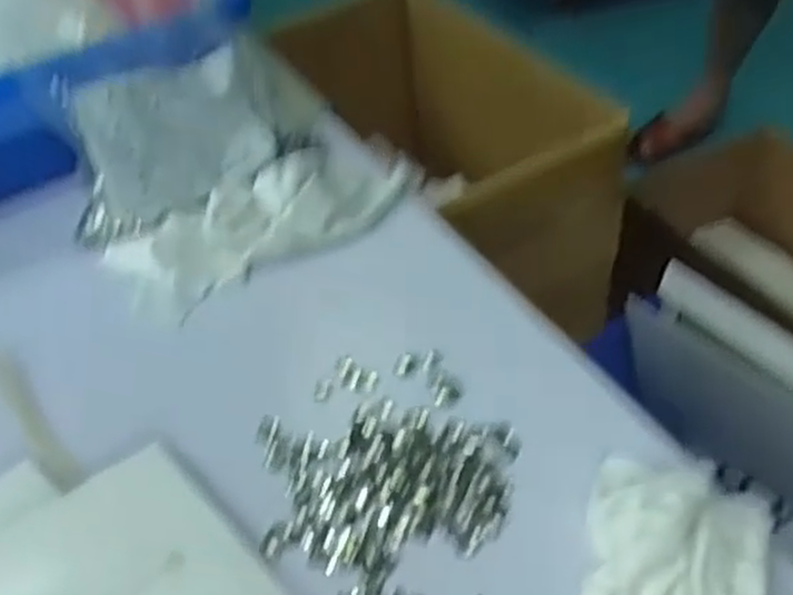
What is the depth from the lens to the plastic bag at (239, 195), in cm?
47.0
